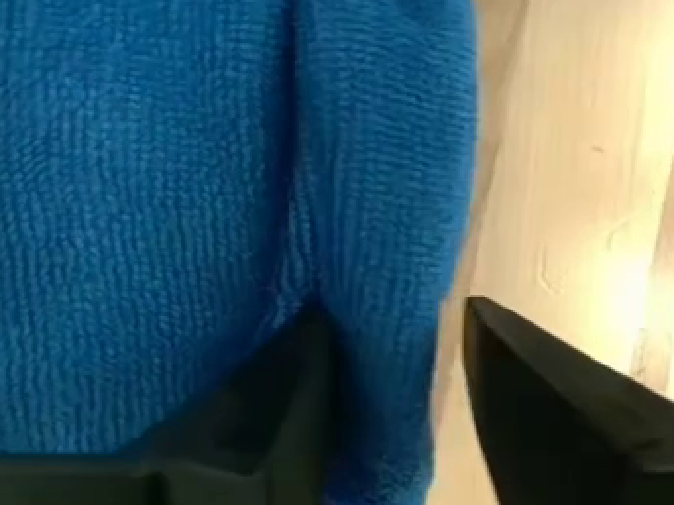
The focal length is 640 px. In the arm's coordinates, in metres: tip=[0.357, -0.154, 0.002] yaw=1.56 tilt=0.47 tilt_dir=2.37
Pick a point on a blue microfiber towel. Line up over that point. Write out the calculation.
Blue microfiber towel: pixel (173, 59)
Spot straight below the gripper: (392, 327)
Offset right in the picture ≈ -0.036 m
Offset up in the picture ≈ 0.043 m
Picture right, in the arm's axes = (cos(yaw), sin(yaw)) = (cos(1.56), sin(1.56)) = (0.011, 1.000)
Picture up, in the arm's axes = (-sin(yaw), cos(yaw)) = (-1.000, 0.011)
Move = offset right × picture right + offset up × picture up = -0.036 × (0.011, 1.000) + 0.043 × (-1.000, 0.011) = (-0.043, -0.036) m
New position = tip + move = (0.357, -0.154) + (-0.043, -0.036) = (0.314, -0.190) m
Length of the move = √((-0.043)² + (-0.036)²) = 0.056 m
Lined up before moving (within 0.02 m)? 0.056 ≥ 0.02, so no
